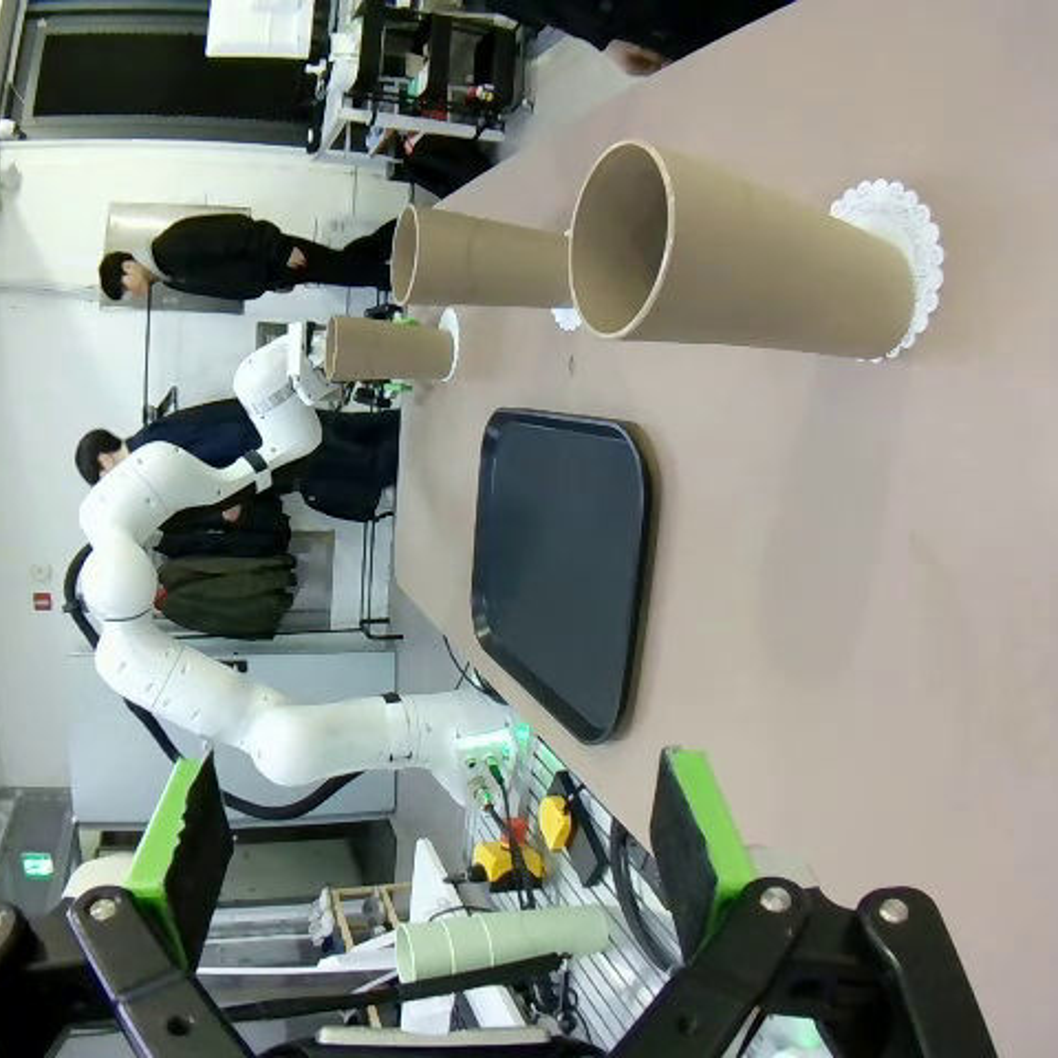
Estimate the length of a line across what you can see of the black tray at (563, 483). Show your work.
True size ~ 26.7 cm
Edges: (552, 713), (568, 418)
Size in the image = sqrt((568 - 552)**2 + (713 - 418)**2) = 295 px
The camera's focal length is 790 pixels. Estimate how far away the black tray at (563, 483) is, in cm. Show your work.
Distance from the camera = focal length * true size / size in the image = 790 * 26.7 / 295 = 71.5 cm
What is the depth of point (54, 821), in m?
4.490
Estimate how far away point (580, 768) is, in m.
0.670
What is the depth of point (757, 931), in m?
0.089
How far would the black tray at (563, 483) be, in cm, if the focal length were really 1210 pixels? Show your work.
Distance from the camera = focal length * true size / size in the image = 1210 * 26.7 / 295 = 109.5 cm
